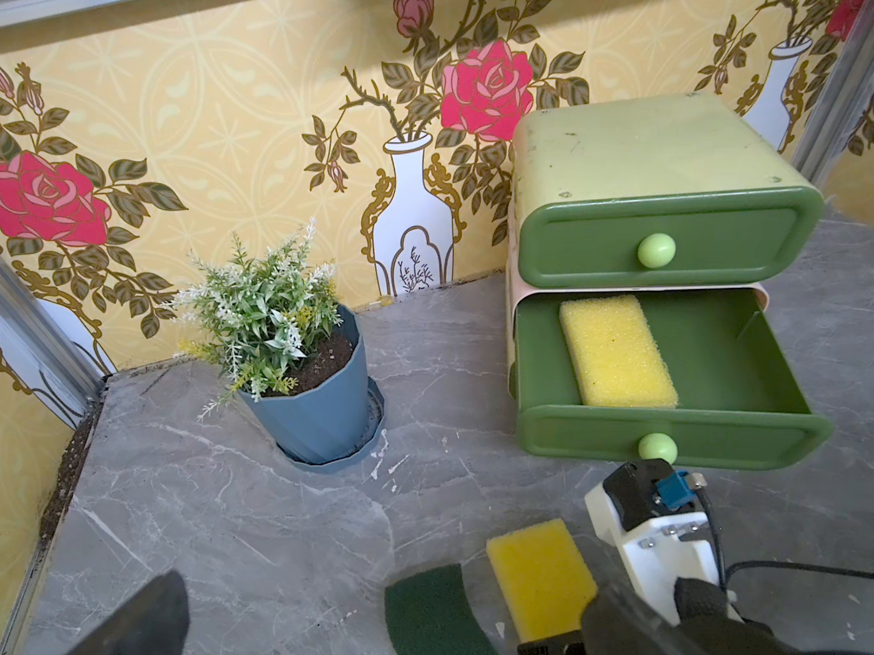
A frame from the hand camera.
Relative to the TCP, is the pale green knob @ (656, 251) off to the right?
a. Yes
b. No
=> a
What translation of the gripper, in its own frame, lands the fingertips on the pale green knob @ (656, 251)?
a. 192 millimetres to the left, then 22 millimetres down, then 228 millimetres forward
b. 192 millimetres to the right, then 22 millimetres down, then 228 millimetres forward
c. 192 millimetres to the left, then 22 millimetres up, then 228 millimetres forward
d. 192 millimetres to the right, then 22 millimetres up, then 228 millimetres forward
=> d
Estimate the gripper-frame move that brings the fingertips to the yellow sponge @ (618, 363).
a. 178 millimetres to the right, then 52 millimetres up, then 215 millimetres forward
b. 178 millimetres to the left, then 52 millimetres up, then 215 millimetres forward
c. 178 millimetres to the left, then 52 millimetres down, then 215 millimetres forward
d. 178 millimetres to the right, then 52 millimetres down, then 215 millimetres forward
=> d
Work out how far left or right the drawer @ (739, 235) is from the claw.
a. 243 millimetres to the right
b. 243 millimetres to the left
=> a
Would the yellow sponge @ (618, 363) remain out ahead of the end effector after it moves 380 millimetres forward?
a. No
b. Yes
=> a
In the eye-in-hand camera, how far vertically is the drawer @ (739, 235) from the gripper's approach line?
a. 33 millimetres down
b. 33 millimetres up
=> b
